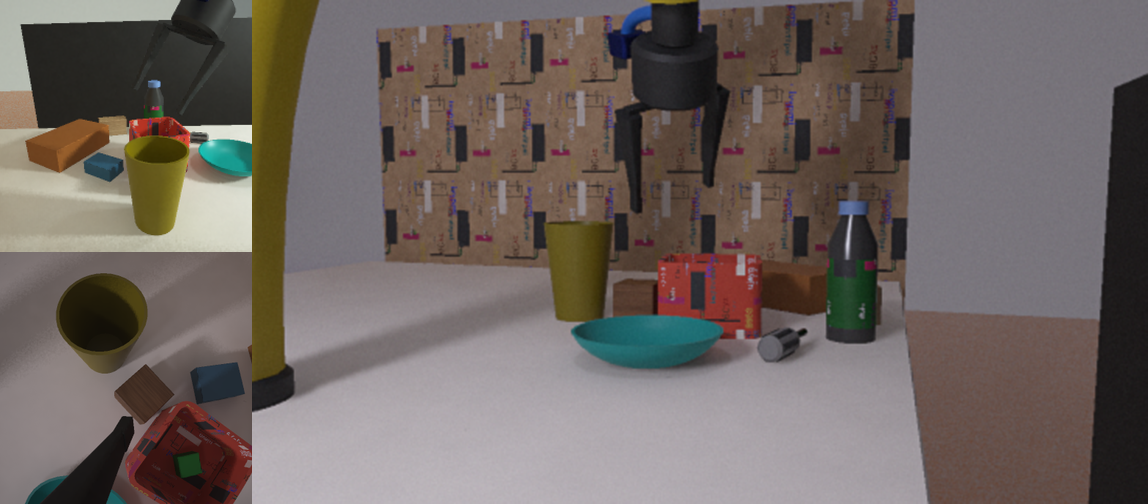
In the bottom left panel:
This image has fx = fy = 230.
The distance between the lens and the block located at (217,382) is 28 centimetres.
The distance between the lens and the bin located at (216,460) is 28 centimetres.
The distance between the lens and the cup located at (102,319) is 27 centimetres.
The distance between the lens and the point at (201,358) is 31 centimetres.
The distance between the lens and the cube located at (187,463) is 25 centimetres.
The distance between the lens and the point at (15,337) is 30 centimetres.
